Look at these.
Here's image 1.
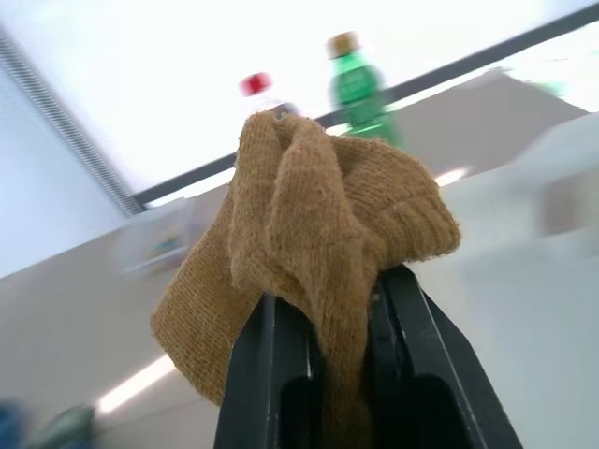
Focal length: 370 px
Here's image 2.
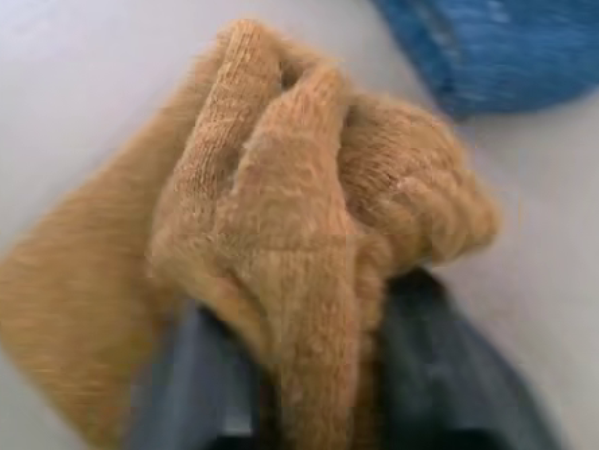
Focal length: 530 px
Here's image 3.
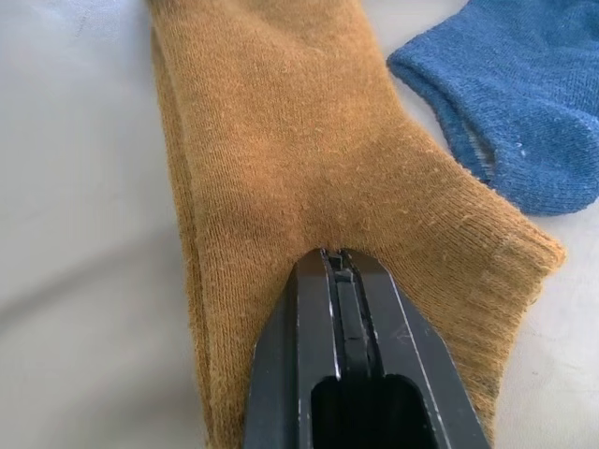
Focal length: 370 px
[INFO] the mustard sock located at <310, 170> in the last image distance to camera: 10 cm
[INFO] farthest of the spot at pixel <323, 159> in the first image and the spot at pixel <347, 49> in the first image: The spot at pixel <347, 49> in the first image
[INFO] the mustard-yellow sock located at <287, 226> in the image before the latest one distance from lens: 7 cm
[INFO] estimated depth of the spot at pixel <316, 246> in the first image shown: 6 cm
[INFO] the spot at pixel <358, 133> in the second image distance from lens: 9 cm
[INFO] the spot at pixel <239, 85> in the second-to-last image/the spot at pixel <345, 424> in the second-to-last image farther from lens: The spot at pixel <239, 85> in the second-to-last image
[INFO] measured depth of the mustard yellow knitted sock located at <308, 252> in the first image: 6 cm
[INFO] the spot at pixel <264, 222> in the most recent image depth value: 9 cm
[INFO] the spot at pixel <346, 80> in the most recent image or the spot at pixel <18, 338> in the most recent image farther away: The spot at pixel <346, 80> in the most recent image
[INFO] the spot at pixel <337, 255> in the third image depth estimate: 9 cm
